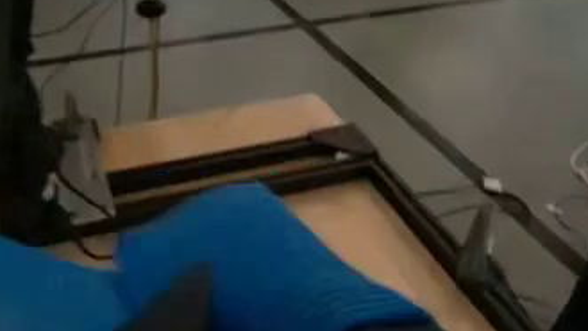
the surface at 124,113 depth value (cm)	216.8
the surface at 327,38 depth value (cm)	290.3
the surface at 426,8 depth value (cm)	325.1
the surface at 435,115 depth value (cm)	237.5
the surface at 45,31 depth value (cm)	265.3
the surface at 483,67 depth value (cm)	273.6
